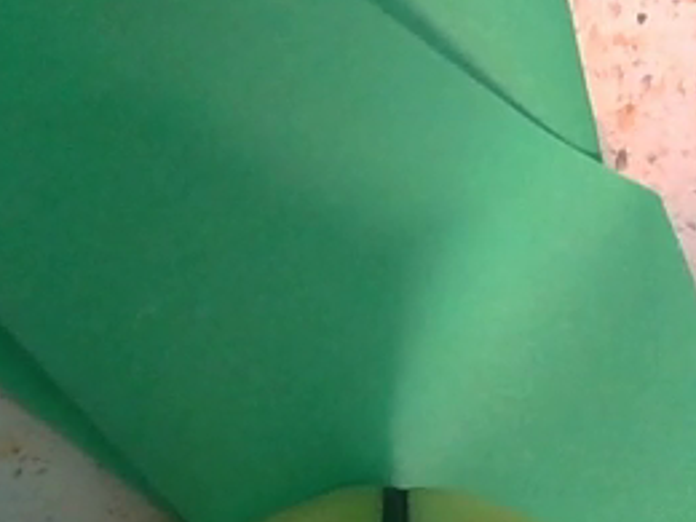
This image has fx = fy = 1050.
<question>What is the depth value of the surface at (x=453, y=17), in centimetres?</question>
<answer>8.9</answer>
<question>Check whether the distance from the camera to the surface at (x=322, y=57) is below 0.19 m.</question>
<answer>Yes.</answer>
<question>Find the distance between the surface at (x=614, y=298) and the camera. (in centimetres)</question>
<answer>10.6</answer>
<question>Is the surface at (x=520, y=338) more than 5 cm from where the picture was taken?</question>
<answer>Yes.</answer>
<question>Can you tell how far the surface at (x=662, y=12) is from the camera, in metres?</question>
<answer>0.109</answer>
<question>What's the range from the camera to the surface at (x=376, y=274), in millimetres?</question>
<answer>88</answer>
